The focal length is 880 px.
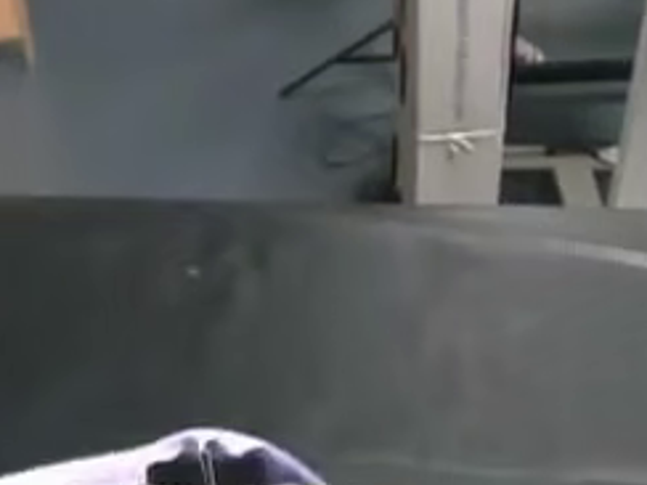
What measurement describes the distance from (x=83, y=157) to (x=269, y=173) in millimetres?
494

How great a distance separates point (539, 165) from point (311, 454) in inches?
67.68

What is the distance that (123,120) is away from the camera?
2304 millimetres

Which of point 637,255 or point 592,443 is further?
point 637,255

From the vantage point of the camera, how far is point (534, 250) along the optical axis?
0.441 metres

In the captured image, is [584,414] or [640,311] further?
[640,311]

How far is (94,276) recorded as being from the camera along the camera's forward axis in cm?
43.4

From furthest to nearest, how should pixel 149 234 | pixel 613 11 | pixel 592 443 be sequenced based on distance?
pixel 613 11 > pixel 149 234 > pixel 592 443

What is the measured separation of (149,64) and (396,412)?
2.370m

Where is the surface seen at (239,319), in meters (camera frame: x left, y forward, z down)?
(0.040, 0.405, 0.036)

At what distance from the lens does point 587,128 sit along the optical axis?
2153 millimetres

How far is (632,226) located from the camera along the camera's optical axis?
0.455m

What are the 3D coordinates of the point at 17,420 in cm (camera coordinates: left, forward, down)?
(13.0, 35.4, 7.6)

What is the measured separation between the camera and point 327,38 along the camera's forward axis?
2.645 m

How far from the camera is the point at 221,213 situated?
1.556 feet

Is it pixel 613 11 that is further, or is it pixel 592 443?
pixel 613 11

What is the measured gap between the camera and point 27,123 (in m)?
2.321

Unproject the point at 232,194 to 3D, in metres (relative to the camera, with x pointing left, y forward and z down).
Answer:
(0.212, 1.968, -0.107)

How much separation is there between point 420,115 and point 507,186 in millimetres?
758

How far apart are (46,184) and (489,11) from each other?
1282mm

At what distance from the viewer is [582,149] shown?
81.07 inches

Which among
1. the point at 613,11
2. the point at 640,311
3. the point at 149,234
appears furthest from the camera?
the point at 613,11

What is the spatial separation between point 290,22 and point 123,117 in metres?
0.731
